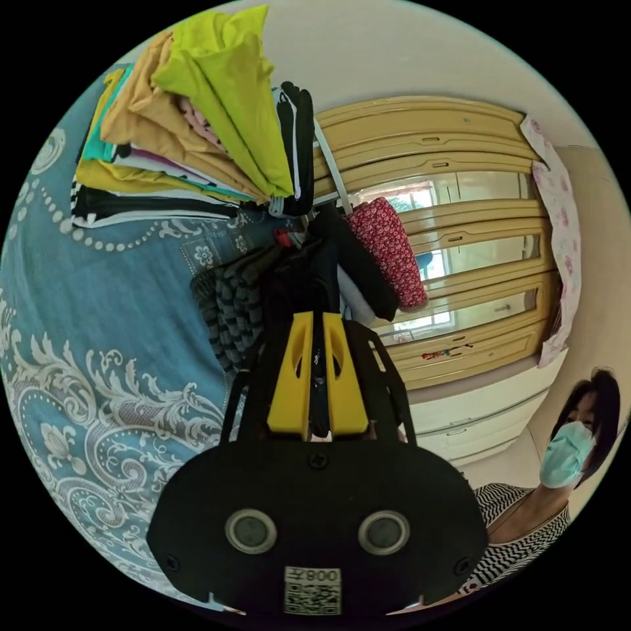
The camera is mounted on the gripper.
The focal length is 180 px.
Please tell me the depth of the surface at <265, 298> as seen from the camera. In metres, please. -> 0.268 m
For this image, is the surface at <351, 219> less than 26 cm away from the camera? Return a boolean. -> false
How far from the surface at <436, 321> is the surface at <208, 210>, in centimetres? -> 149.2 cm
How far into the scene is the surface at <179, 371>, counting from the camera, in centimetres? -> 24.0 cm
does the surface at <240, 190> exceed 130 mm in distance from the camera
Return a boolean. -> true
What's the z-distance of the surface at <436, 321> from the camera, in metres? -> 1.241 m
